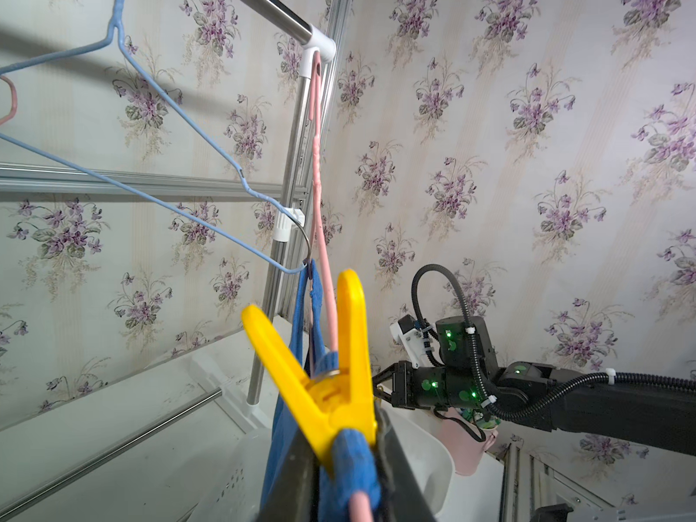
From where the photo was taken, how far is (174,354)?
72.8cm

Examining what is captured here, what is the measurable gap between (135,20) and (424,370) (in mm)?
710

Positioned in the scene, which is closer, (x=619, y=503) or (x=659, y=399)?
(x=659, y=399)

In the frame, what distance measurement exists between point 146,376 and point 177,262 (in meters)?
0.233

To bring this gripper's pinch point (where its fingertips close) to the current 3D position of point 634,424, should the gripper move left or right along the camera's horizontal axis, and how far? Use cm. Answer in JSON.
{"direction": "right", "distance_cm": 30.2}

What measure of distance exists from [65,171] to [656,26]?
3.231ft

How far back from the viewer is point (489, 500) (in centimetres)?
56.8

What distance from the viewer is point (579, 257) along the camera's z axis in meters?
0.603

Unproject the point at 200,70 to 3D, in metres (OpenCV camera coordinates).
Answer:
(-0.291, -0.353, 0.572)

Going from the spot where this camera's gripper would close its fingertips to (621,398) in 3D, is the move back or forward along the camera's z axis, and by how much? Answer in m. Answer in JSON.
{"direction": "forward", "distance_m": 0.220}

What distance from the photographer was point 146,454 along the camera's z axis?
482mm

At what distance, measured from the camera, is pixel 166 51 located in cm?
51.6

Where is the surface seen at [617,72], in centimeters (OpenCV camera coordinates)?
(49.7, -32.6, 53.8)

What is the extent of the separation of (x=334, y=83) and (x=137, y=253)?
64.8 cm

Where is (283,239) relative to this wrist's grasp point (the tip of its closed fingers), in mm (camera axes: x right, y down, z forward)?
(-99, -82, 360)

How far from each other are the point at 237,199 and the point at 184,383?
41.2 centimetres

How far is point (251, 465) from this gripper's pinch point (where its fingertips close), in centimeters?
43.8

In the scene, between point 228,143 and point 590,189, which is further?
point 228,143

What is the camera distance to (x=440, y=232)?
0.740 meters

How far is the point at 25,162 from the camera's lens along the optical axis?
1.367 ft

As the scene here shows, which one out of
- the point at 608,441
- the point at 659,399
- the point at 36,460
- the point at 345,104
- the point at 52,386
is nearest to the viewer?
the point at 659,399

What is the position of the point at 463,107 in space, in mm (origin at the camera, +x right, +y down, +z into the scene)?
(269, -335, 678)

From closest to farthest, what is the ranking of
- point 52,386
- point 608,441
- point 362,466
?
1. point 362,466
2. point 52,386
3. point 608,441

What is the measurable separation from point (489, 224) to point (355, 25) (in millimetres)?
608

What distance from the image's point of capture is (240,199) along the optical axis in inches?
29.46

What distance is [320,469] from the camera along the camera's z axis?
68 millimetres
